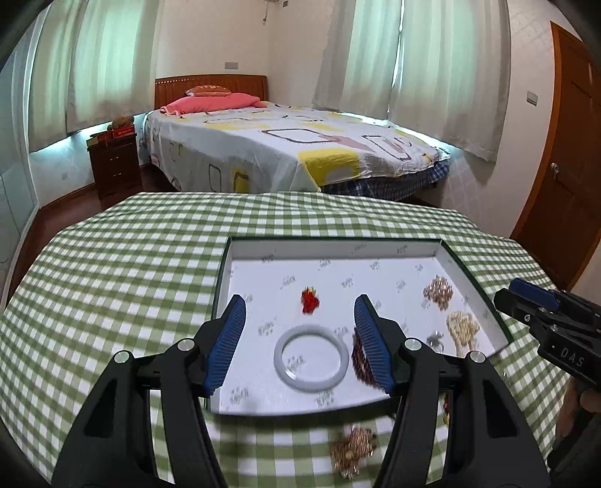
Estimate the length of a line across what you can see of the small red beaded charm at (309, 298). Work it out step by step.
True span ≈ 3.0 cm
Edges: (308, 287), (311, 313)
Span in pixels = sqrt((311 - 308)^2 + (313 - 287)^2) = 26 px
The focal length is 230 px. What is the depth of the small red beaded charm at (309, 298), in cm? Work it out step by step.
Distance = focal length * true span / span in pixels = 230 * 3.0 / 26 = 26.5 cm
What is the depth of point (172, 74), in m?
1.588
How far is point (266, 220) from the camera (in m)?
0.391
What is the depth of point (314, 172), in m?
0.529
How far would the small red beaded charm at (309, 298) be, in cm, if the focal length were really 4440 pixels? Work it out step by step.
Distance = focal length * true span / span in pixels = 4440 * 3.0 / 26 = 512.3 cm
